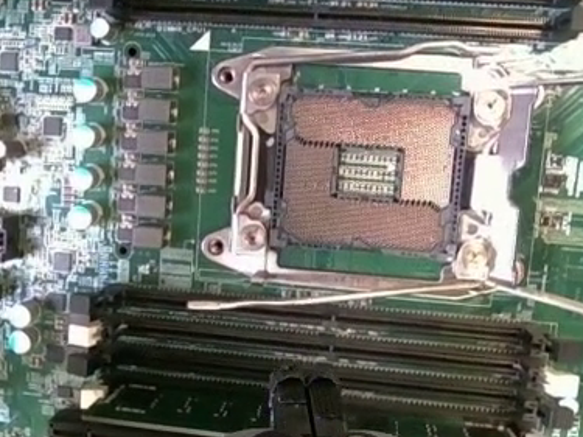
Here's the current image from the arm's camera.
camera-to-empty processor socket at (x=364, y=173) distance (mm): 196
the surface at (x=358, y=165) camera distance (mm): 196
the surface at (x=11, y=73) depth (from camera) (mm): 202
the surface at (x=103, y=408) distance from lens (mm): 185
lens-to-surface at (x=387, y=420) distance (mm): 196
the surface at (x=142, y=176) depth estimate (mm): 196
